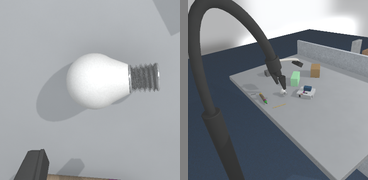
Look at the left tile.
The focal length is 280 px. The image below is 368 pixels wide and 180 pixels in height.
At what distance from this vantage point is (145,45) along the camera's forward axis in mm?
162

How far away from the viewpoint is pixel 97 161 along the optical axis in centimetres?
22.5

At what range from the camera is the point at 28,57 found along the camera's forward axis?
17.4cm

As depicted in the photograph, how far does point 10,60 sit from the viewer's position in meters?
0.177

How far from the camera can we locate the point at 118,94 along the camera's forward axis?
151 millimetres

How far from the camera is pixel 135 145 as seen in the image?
0.692 ft

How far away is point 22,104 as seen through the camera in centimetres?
19.6
